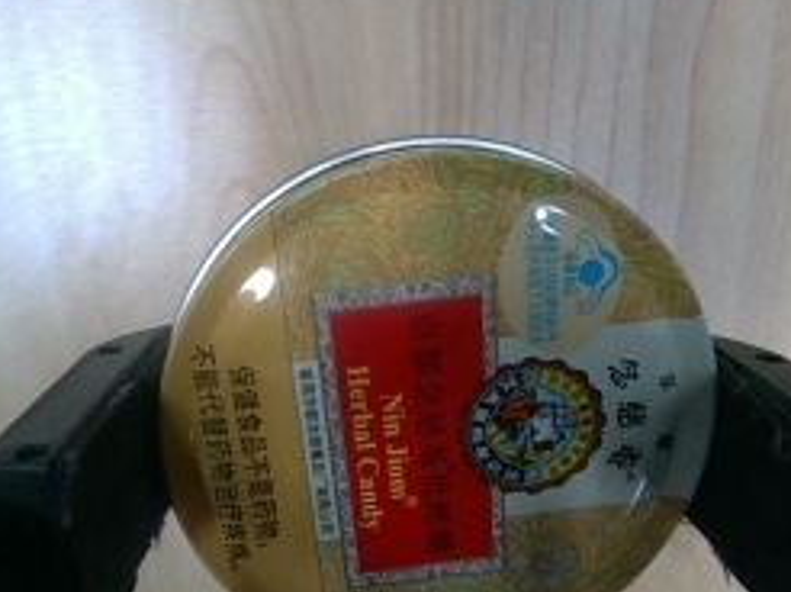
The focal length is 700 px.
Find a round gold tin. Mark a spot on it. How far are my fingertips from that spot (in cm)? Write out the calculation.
Where the fingertips would meet: pixel (411, 381), depth ≈ 11.2 cm
Round gold tin: pixel (438, 374), depth ≈ 8.1 cm
Forward = object depth - fingertip depth = 8.1 - 11.2 = -3.1 cm
Right of the fingertips ≈ 0.1 cm
Down from the fingertips ≈ -0.3 cm
Total distance = sqrt(forward^2 + right^2 + down^2) = sqrt((-3.1)^2 + 0.1^2 + (-0.3)^2) = 3.1 cm
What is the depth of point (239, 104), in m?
0.160
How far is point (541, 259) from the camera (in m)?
0.078
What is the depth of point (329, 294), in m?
0.078
